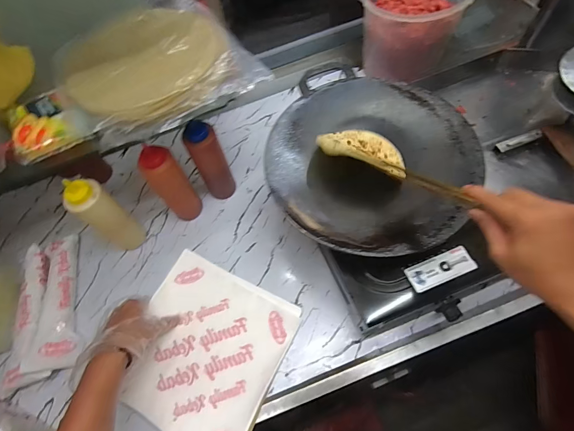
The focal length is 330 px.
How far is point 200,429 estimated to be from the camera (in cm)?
49.6

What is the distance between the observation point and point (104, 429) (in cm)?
39.9

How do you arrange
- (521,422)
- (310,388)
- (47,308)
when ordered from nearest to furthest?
(310,388) → (47,308) → (521,422)

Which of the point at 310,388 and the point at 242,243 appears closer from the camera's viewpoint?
the point at 310,388

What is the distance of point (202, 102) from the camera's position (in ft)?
1.44

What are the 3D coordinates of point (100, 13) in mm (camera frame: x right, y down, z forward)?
(-322, -346, 549)

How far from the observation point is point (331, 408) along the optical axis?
956 mm

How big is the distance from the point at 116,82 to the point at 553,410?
74.55 inches

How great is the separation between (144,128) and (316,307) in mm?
393

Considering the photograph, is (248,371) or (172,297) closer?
(248,371)

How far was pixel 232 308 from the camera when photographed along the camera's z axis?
58.0 cm

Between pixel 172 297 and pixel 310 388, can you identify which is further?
pixel 172 297

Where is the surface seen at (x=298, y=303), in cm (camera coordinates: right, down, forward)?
(1.9, 15.5, 57.8)

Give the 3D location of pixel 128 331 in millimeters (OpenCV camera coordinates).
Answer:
(-236, 173, 477)

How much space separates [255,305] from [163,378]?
0.19 meters

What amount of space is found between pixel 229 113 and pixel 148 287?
450 millimetres

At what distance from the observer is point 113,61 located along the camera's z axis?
428 mm

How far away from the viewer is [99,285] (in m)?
0.63

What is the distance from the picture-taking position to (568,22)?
31.90 inches

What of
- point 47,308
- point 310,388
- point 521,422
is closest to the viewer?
point 310,388

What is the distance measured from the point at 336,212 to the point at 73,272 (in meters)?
0.52

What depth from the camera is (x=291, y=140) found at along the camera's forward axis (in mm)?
572

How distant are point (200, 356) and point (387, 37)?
27.81 inches
